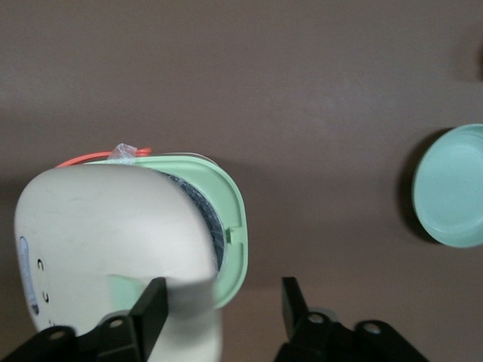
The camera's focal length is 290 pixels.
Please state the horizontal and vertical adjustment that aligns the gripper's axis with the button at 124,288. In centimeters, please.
5.4 left, then 0.3 down
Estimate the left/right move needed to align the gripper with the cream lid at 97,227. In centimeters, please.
6.9 left
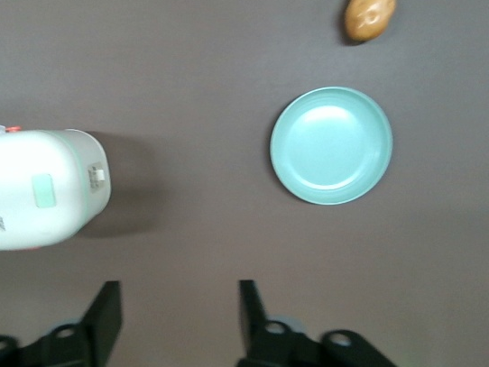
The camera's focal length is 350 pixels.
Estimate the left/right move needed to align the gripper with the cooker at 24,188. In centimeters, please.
22.9 left
